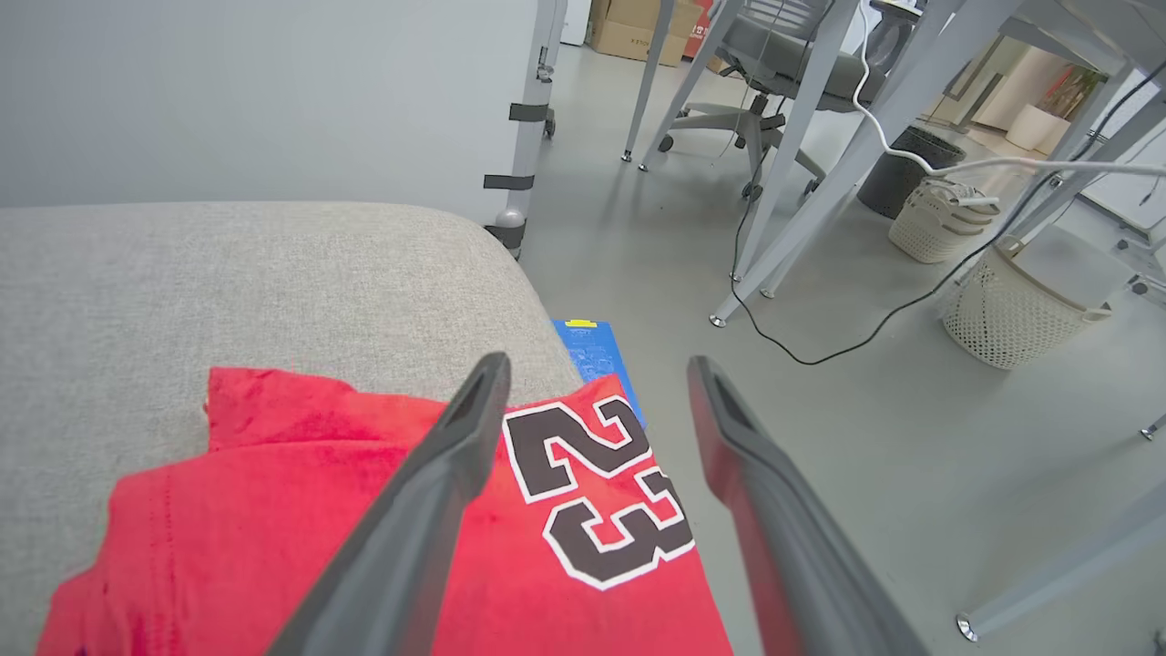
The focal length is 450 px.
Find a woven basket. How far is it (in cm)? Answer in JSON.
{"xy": [1009, 320], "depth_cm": 107.5}
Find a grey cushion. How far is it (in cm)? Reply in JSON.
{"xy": [366, 294], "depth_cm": 30.0}
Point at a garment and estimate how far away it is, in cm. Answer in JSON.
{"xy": [232, 520], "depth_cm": 15.8}
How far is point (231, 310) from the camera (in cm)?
25.6
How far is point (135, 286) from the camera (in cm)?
24.8
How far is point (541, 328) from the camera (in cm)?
34.6
